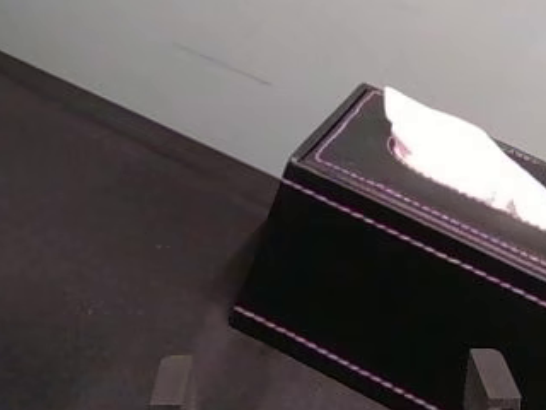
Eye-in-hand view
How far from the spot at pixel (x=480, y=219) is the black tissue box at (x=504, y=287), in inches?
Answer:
1.3
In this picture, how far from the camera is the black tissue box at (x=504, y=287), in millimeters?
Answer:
265
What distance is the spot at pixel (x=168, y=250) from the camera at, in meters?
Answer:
0.357
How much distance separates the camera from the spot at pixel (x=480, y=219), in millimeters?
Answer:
284
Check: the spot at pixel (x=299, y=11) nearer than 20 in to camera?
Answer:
nope
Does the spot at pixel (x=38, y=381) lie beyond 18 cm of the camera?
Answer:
yep
